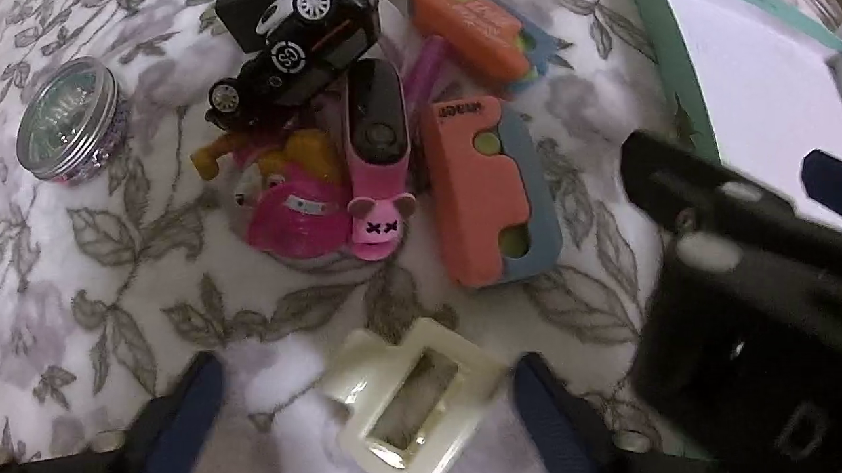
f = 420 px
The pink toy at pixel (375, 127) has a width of 2 cm.
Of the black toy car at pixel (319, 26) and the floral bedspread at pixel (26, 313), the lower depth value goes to the black toy car.
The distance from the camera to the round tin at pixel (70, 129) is 17 cm.
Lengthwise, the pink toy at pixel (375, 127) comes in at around 7 cm.
